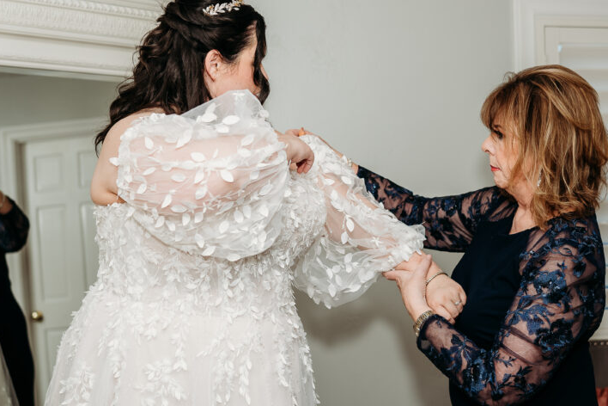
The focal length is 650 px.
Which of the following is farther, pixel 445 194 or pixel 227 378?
pixel 445 194

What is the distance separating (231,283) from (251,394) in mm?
243

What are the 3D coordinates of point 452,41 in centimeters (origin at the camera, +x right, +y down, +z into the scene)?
(56, -60, 241)

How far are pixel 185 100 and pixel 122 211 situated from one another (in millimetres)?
294

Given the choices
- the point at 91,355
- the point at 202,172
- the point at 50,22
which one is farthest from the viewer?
the point at 50,22

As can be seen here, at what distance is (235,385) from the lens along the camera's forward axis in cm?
143

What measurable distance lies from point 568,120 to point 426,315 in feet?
1.78

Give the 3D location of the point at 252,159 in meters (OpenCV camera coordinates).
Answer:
(-0.10, -0.08, 1.23)

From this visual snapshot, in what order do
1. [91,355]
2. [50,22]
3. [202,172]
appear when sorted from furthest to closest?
1. [50,22]
2. [91,355]
3. [202,172]

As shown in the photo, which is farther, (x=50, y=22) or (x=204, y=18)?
(x=50, y=22)

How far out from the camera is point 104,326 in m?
1.45

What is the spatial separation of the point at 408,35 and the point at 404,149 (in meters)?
0.42

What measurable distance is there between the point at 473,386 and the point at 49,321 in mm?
1339

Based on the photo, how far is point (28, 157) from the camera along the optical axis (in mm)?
2036

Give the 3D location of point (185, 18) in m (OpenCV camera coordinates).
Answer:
(-0.27, -0.42, 1.48)

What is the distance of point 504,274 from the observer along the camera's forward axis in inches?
59.8

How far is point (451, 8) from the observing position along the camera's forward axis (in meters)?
2.40

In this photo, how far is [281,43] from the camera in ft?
7.59

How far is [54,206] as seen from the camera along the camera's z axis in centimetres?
208

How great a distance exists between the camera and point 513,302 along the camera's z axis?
1401mm

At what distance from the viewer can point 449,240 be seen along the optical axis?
6.30 feet

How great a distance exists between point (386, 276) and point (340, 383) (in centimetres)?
88

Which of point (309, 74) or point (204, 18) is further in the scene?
point (309, 74)
